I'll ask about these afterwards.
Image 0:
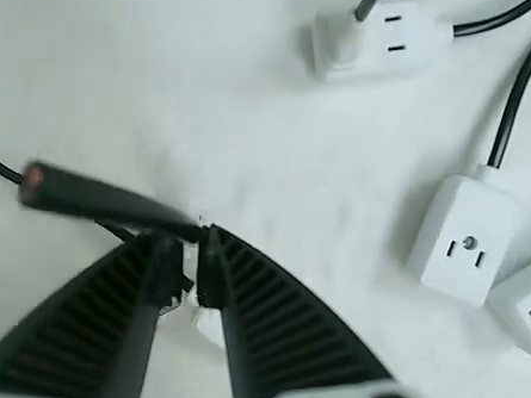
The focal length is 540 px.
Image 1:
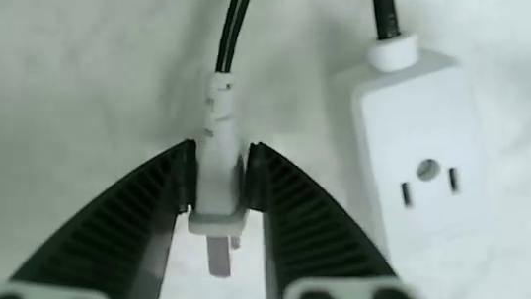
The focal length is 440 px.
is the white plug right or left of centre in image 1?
Right.
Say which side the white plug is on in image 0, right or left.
Right.
